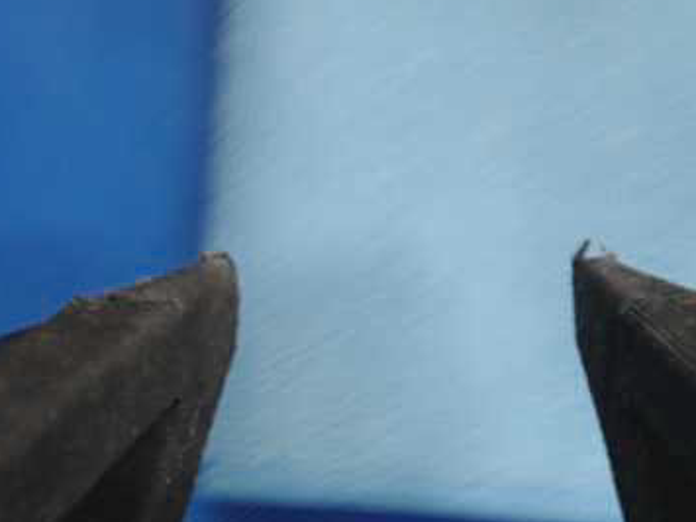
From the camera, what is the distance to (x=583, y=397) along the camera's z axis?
0.206 m

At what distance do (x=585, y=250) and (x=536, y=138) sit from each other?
0.069 ft

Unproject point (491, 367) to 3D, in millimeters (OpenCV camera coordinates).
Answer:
(24, 18, 208)

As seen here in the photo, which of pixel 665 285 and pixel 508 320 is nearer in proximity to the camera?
pixel 665 285

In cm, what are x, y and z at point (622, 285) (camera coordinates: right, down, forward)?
(3.2, 0.3, 14.4)

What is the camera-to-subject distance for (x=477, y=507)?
205 mm

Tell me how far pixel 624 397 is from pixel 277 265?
8.7cm

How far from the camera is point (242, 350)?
0.213 m

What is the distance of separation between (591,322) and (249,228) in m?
0.079

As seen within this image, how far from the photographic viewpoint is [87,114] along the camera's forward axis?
23.2 cm

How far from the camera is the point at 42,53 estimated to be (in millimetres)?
235

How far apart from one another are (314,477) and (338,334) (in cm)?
2.4

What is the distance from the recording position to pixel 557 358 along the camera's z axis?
0.680ft

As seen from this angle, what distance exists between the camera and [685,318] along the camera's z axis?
130mm

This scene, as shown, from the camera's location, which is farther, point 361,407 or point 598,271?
point 361,407

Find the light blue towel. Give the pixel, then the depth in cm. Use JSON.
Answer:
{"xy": [614, 75], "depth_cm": 21.3}

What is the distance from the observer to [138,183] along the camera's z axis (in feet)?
0.749
